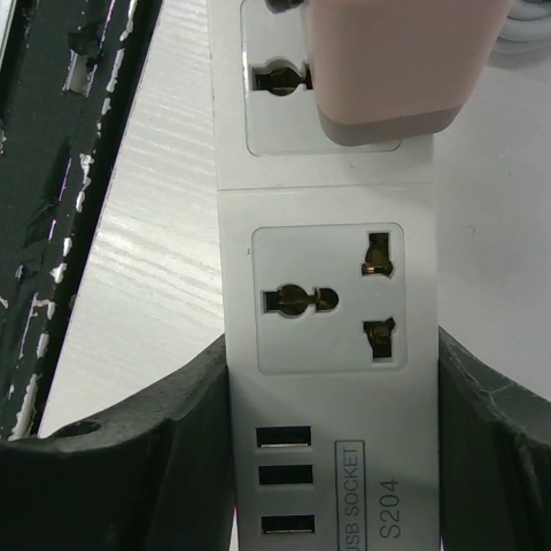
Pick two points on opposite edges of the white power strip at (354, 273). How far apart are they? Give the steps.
True span ≈ 4.6 cm
Opposite edges: (223, 280), (435, 269)
Apparent span = √((435 − 223)² + (280 − 269)²) = 212 px
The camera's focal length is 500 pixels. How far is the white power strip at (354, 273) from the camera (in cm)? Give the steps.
Depth = focal length × true span / apparent span = 500 × 4.6 / 212 = 10.8 cm
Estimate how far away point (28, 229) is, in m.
0.21
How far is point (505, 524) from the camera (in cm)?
7.2
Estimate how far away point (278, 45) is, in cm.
10.3
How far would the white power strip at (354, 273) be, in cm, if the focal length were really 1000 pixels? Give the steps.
Depth = focal length × true span / apparent span = 1000 × 4.6 / 212 = 21.7 cm
